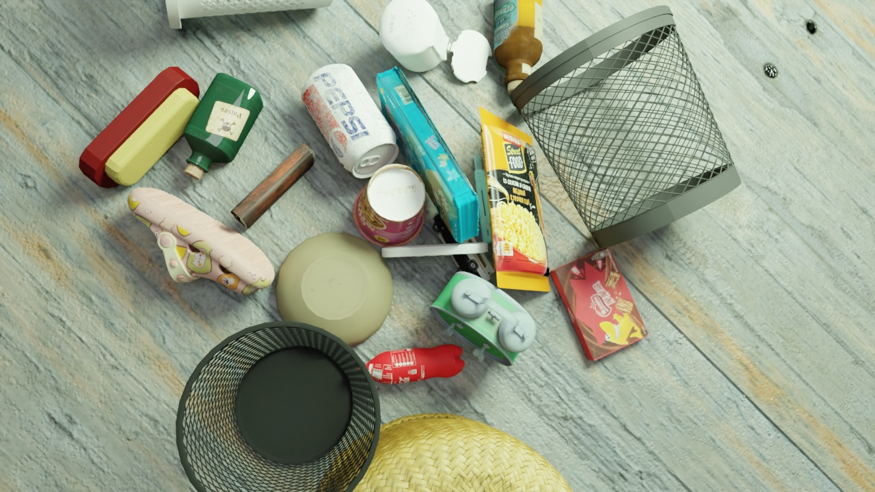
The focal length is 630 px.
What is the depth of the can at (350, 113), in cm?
79.8
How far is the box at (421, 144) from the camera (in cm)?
77.5
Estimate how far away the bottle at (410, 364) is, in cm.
79.0
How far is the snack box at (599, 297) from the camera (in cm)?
85.2
